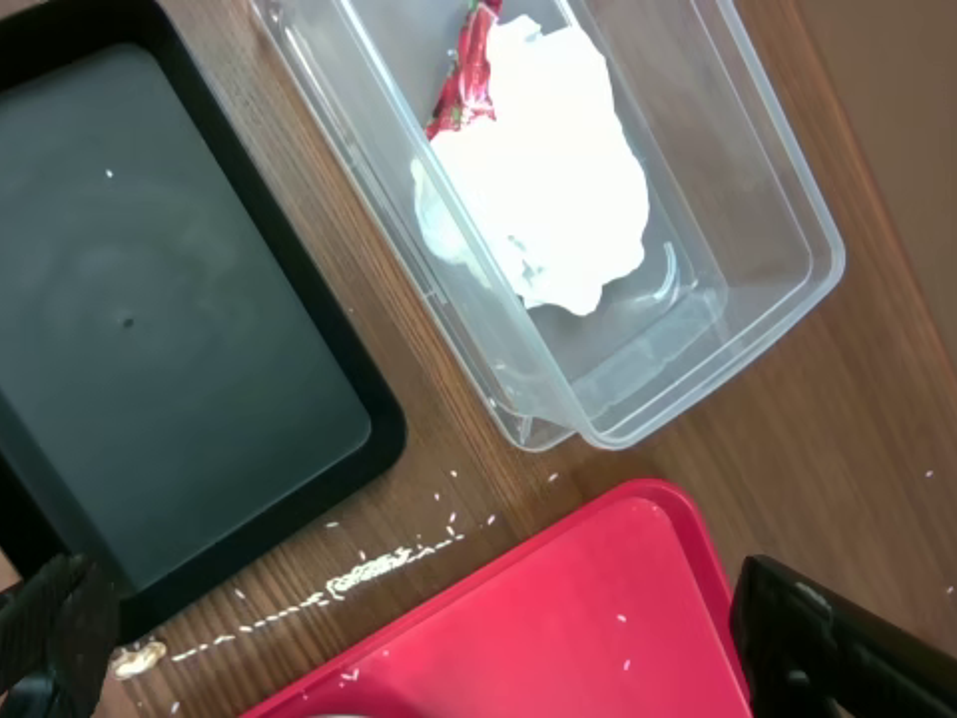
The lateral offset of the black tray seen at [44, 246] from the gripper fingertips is 189 millimeters left.
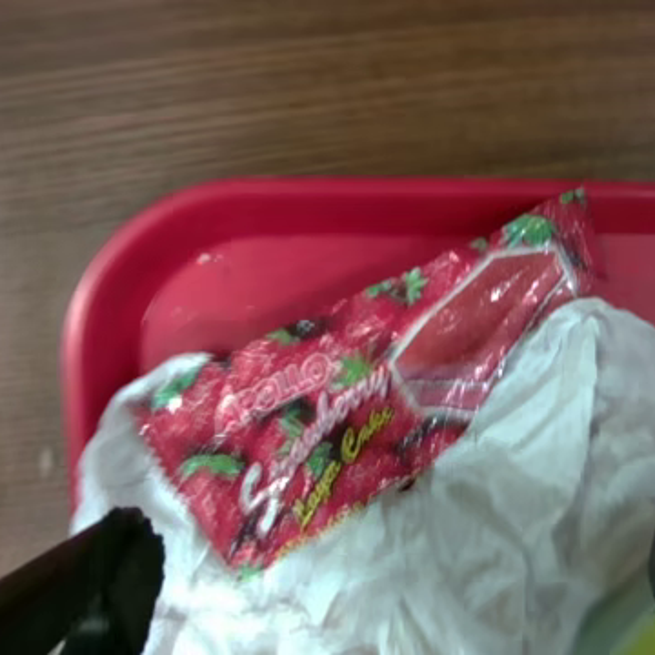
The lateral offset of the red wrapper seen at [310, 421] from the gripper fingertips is 25 millimeters left.
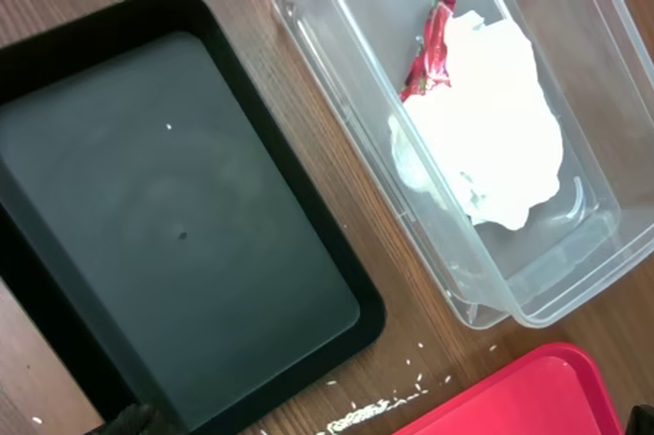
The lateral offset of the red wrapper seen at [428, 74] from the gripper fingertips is 24 millimeters right.
